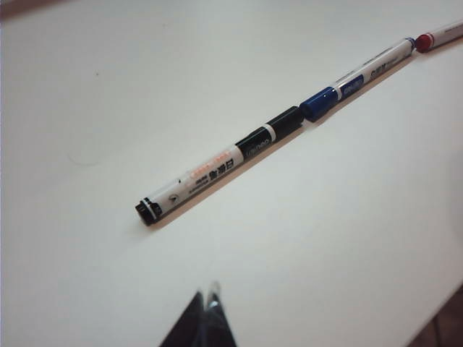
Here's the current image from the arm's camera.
- Where do I need to move, side to side and up and down, to be pointing at the blue-capped marker at <359, 73>?
a. 4.3 in left / 0.8 in up
b. 4.3 in right / 0.8 in up
- b.
- How far does the arm still need to advance before the fingertips are even with the black-capped marker at <221, 165>?
a. 17.5 in
b. 5.3 in
c. 11.8 in
d. 7.9 in
- b.
